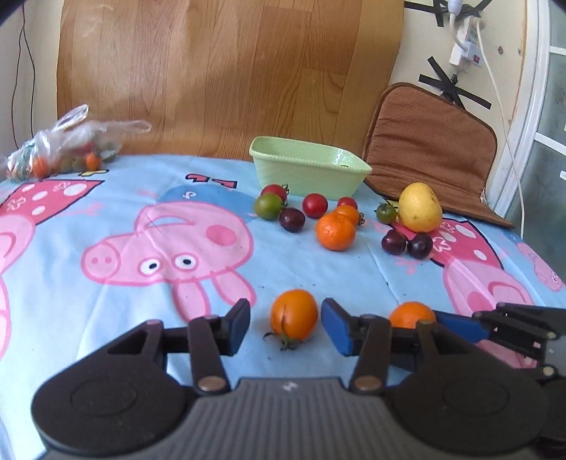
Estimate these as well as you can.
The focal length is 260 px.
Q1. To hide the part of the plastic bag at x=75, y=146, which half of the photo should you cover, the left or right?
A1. left

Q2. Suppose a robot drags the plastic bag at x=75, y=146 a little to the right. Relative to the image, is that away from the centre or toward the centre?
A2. toward the centre

